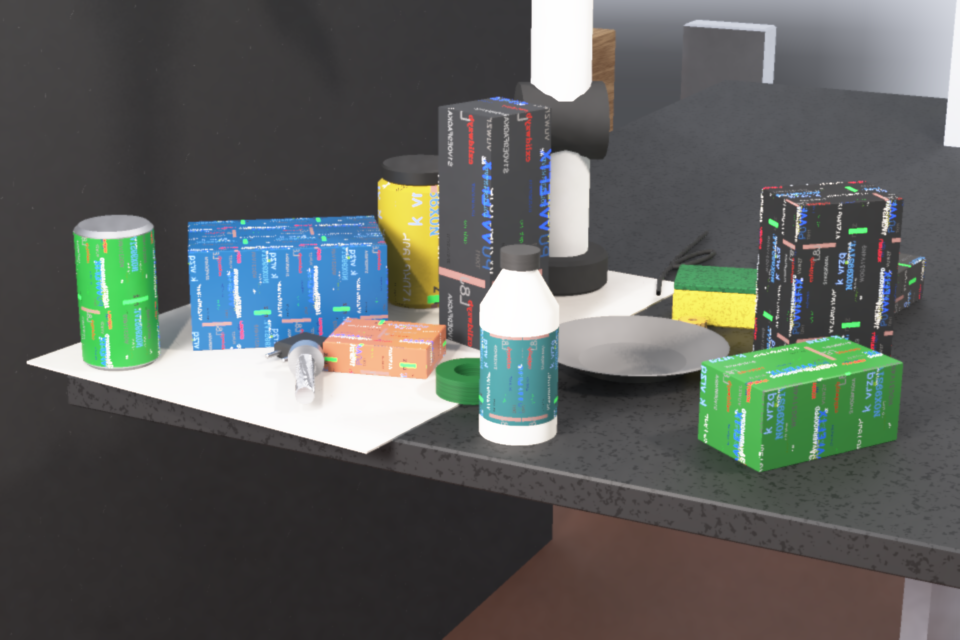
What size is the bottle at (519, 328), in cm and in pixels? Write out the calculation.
Physical span ≈ 15.1 cm
Opposite edges: (519, 245), (519, 444)
Span in the image = 444 - 245 = 199 px
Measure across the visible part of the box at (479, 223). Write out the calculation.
Physical span ≈ 9.6 cm
Opposite edges: (439, 223), (548, 223)
Span in the image = 548 - 439 = 109 px
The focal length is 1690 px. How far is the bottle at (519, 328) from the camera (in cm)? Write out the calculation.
Distance from the camera = focal length · physical span / span in the image = 1690 · 15.1 / 199 = 128.2 cm
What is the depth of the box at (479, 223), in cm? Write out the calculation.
Distance from the camera = focal length · physical span / span in the image = 1690 · 9.6 / 109 = 148.8 cm
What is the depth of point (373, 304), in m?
1.502
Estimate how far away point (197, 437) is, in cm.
216.3
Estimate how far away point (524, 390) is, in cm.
127.3
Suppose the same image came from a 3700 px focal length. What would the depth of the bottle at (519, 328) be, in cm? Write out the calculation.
Distance from the camera = focal length · physical span / span in the image = 3700 · 15.1 / 199 = 280.8 cm
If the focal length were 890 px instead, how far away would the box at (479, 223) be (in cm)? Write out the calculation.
Distance from the camera = focal length · physical span / span in the image = 890 · 9.6 / 109 = 78.4 cm
